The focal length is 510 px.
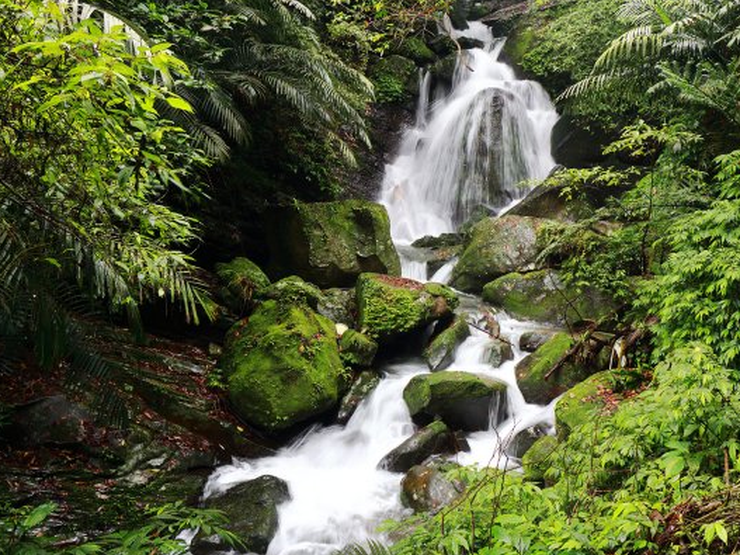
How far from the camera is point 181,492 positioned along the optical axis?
5.19 m

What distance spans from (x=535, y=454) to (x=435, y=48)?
16511 millimetres

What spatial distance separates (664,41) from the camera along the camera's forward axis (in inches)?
312

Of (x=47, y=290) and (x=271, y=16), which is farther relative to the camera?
(x=271, y=16)

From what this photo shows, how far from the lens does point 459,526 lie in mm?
2886

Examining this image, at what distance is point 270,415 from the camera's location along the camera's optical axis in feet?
21.5

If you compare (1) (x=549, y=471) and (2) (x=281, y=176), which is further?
(2) (x=281, y=176)

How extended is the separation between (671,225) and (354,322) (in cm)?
480

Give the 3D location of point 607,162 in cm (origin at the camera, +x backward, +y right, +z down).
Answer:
(-1293, 591, -287)

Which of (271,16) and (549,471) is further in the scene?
(271,16)

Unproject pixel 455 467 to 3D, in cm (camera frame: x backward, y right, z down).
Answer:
(-335, 56, 123)

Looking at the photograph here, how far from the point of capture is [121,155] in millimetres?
3006

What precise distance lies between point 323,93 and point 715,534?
27.9 feet

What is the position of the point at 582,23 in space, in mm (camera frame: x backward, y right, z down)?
(-13281, 5429, -6513)

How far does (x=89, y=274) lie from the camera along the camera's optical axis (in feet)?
7.37

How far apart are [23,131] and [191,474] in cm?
445

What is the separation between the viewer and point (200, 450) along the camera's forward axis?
591 cm

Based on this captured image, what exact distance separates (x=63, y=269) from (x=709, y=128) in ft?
24.2

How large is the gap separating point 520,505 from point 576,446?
3.79 feet

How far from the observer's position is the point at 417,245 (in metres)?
13.0

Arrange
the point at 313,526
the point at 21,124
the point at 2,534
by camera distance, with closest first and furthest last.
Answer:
the point at 2,534, the point at 21,124, the point at 313,526

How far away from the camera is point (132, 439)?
18.3ft

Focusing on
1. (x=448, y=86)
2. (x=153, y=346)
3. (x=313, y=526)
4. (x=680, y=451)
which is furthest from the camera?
(x=448, y=86)
